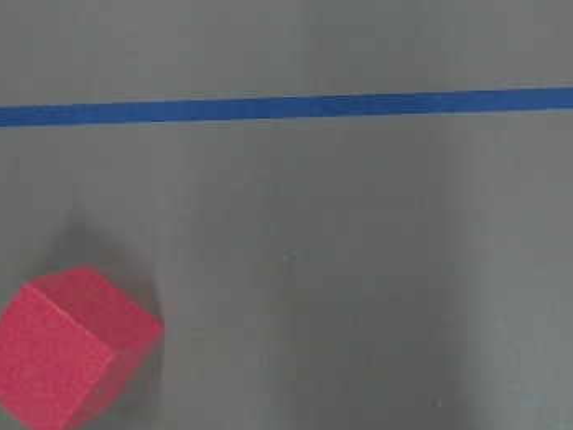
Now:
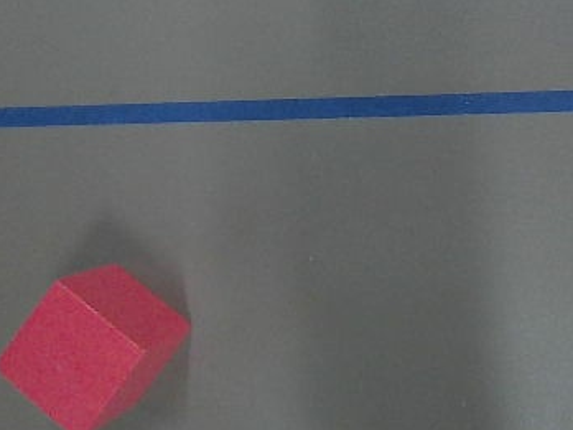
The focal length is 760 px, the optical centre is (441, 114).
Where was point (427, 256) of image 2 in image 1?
[402, 255]
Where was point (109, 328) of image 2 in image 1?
[79, 330]
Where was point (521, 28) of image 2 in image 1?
[495, 27]
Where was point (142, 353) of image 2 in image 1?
[113, 355]
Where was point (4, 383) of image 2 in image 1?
out of view
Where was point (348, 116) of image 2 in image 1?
[322, 115]
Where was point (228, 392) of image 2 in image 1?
[201, 394]
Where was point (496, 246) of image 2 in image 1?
[471, 244]
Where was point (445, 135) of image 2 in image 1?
[420, 134]
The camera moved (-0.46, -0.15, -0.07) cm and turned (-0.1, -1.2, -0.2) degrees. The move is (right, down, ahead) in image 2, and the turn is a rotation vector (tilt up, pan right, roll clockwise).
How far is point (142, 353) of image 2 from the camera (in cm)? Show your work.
Match in image 1: (113, 355)
Lens distortion: small
With the camera's turn undone = (113, 355) rotated by (0.1, 1.2, 0.2) degrees = (131, 350)
Parallax in x = 131 − 142 = -11 px
Pixels from centre = 131 − 441 = -310 px
Depth = (focal length × move right − pixels from centre × move ahead) ÷ parallax = (760 × (-0.46) − (-310) × (-0.07)) ÷ (-11) = (-349.6 − 21.7) ÷ (-11) = -371.3 ÷ (-11) = 33.8 cm
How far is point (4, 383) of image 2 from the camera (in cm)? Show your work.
Match in image 1: out of view, so can't triangulate
Depth by eye ≈ 38.2 cm
